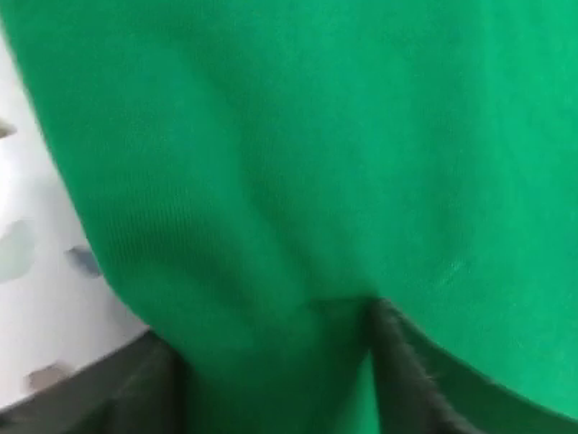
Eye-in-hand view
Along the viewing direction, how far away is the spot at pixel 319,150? 13.5 centimeters
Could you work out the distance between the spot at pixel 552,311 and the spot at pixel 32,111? 16.7 centimeters
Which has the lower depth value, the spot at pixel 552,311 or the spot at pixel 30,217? the spot at pixel 30,217
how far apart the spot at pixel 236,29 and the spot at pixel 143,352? 6.9 centimeters
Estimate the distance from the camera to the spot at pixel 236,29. 12.0 centimeters
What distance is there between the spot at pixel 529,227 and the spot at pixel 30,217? 14.0 centimeters
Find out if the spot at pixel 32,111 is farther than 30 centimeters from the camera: nope
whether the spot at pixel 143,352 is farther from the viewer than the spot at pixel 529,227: nope
